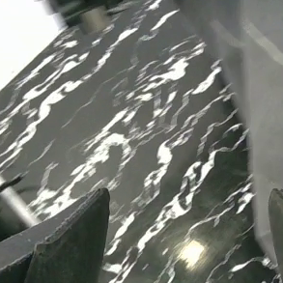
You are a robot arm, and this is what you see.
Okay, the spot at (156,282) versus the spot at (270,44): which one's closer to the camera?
spot at (270,44)
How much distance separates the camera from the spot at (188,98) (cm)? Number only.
54.4
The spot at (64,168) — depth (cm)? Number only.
55.8
